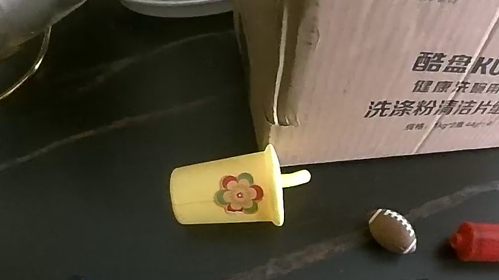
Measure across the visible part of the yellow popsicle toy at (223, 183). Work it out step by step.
True span ~ 6.9 cm
Opposite edges: (170, 183), (295, 185)
Apparent span = sqrt((295 - 170)**2 + (185 - 183)**2) = 125 px
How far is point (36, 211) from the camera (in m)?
0.20
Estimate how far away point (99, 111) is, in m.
0.25
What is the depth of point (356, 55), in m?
0.14
